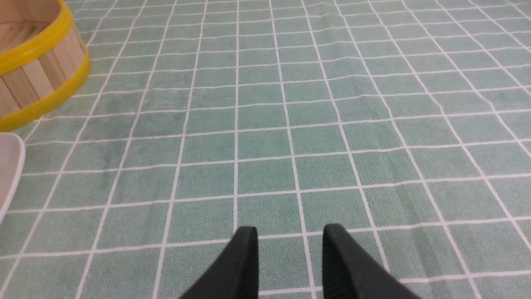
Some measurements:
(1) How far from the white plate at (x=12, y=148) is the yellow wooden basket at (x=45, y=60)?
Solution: 4.0 inches
